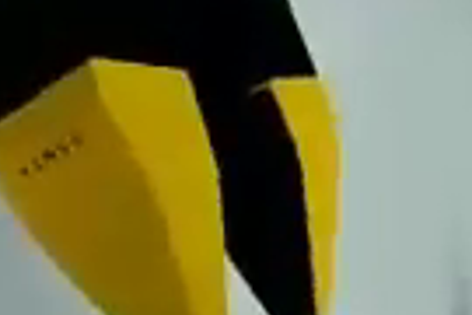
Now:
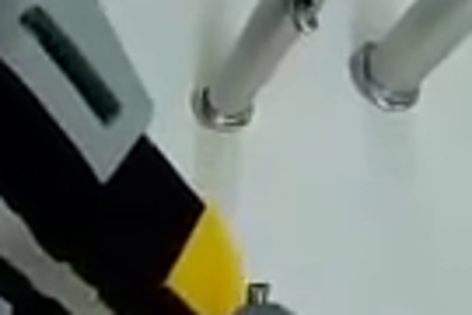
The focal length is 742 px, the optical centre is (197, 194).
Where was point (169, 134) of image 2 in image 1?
out of view
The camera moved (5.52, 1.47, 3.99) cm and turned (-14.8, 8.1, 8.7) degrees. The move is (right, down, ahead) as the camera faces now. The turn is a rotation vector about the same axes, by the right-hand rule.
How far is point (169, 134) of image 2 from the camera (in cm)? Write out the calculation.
In image 1: out of view, so can't triangulate
Estimated depth ≈ 21.4 cm
